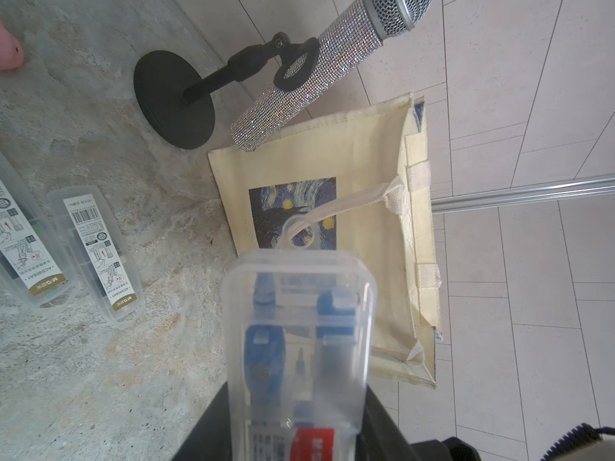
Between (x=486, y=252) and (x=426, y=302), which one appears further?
(x=486, y=252)

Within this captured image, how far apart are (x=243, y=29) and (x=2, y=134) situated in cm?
33.9

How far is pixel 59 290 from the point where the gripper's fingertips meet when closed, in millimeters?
245

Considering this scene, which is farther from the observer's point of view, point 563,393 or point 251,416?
point 563,393

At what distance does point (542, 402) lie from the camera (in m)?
0.577

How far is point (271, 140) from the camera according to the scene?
34.0cm

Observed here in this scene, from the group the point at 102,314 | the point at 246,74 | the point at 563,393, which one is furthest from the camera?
the point at 563,393

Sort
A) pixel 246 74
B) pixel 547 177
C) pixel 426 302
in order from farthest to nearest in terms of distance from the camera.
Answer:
pixel 547 177 > pixel 426 302 > pixel 246 74

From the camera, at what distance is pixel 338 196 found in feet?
0.997

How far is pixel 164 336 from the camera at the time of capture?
304mm

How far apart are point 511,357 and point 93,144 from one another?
873mm

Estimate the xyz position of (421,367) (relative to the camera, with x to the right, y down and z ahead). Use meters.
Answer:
(0.141, 0.162, 0.322)

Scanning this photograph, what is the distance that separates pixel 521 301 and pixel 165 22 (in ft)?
2.908

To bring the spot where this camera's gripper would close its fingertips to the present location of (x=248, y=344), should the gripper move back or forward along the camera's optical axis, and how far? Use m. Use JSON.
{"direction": "back", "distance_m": 0.027}

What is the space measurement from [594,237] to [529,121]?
1.133 ft

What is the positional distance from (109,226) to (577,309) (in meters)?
0.902

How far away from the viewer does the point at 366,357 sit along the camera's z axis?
69 millimetres

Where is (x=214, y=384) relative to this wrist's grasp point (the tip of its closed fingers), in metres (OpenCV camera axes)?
(-0.132, 0.157, 0.269)

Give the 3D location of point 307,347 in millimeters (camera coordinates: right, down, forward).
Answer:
(0, 29, 67)

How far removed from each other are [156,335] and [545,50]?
0.655 metres

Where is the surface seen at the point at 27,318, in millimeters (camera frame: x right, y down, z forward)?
(-239, 70, 204)

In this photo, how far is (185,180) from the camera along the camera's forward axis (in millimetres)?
350

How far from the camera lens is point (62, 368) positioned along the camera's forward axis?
21.9cm

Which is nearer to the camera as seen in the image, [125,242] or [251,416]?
[251,416]

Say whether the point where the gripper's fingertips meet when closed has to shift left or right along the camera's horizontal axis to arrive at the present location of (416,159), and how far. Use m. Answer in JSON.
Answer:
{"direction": "right", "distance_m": 0.160}

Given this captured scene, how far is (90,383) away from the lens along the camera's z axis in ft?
0.772

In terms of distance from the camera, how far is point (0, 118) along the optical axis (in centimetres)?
20.3
